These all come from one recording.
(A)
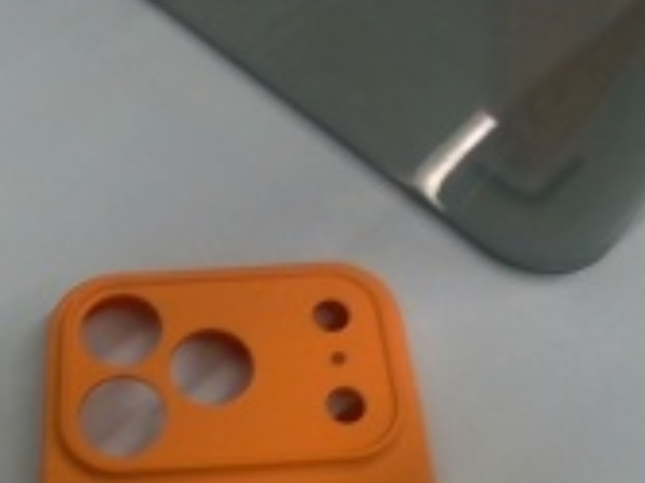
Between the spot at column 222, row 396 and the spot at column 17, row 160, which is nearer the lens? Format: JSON {"estimate": "spot at column 222, row 396"}
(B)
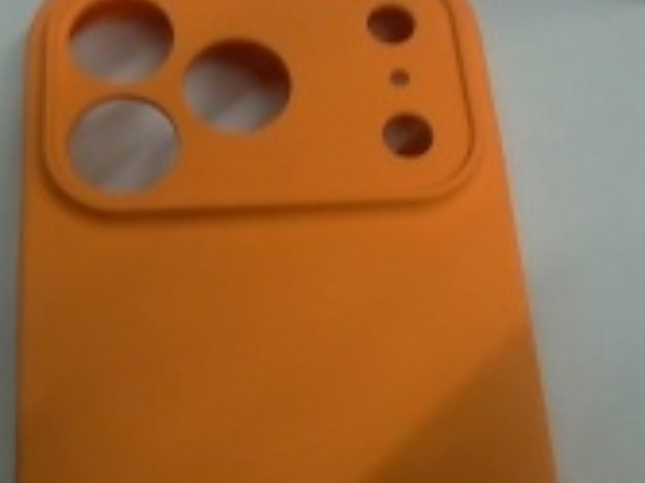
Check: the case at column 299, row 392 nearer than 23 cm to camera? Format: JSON {"estimate": true}
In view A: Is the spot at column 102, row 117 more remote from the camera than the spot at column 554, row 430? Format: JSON {"estimate": true}
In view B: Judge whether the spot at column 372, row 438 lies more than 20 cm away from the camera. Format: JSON {"estimate": false}
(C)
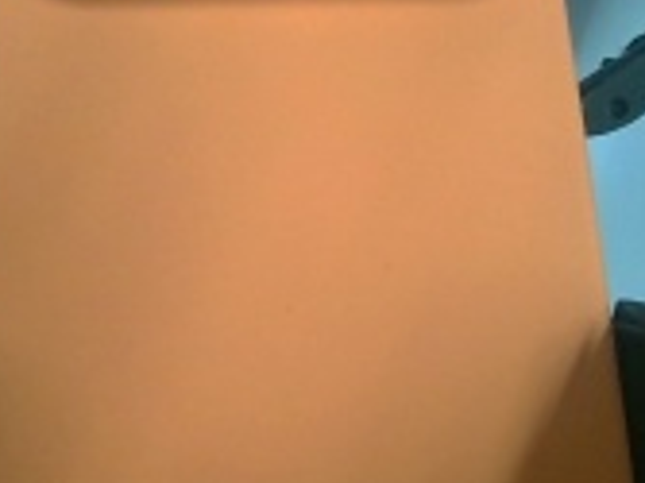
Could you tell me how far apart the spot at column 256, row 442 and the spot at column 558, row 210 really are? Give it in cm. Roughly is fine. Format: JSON {"estimate_cm": 4}
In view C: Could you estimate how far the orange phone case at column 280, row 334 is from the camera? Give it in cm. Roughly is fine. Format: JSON {"estimate_cm": 9}
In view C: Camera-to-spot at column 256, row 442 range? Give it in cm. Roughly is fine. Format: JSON {"estimate_cm": 8}
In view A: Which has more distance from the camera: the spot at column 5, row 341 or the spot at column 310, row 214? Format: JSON {"estimate": "spot at column 310, row 214"}
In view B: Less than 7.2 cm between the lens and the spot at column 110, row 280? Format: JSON {"estimate": false}
